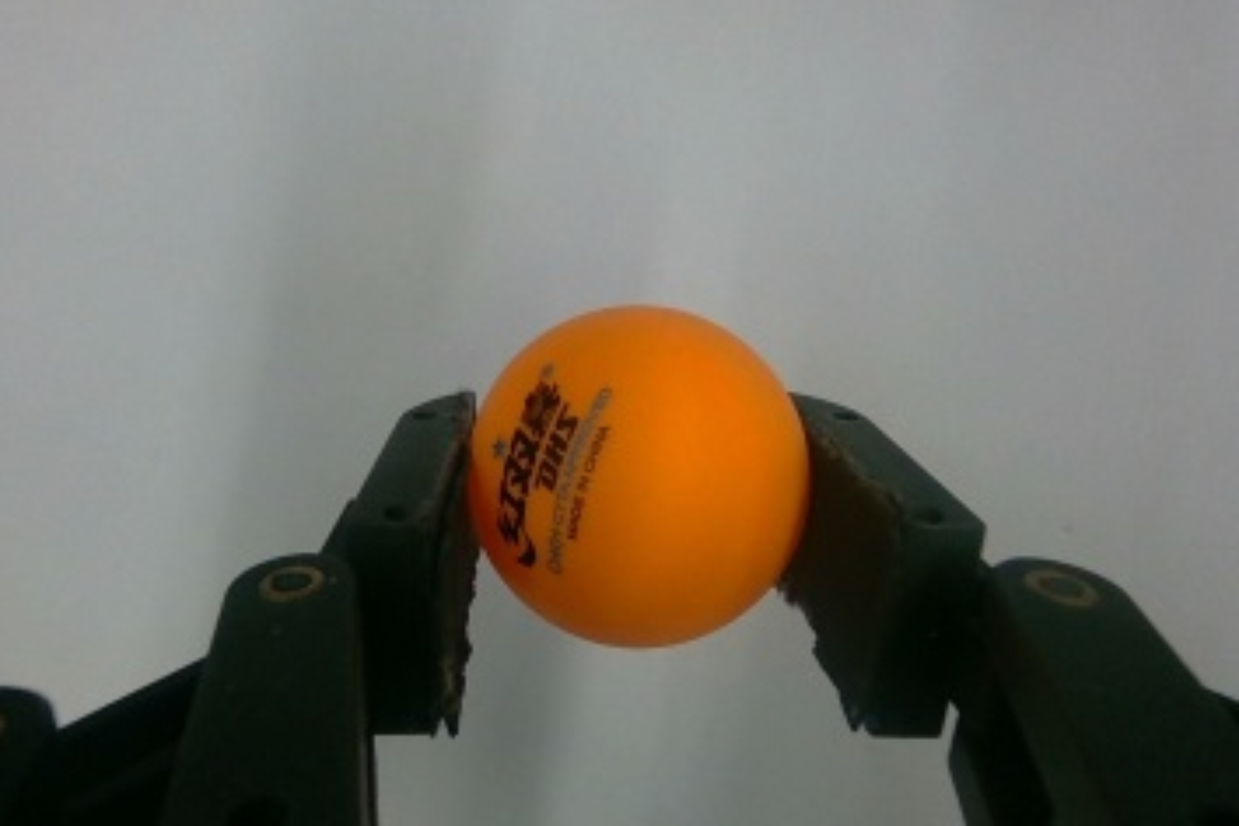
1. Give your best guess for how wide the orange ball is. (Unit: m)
roughly 0.035 m
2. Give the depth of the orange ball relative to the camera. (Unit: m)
roughly 0.070 m
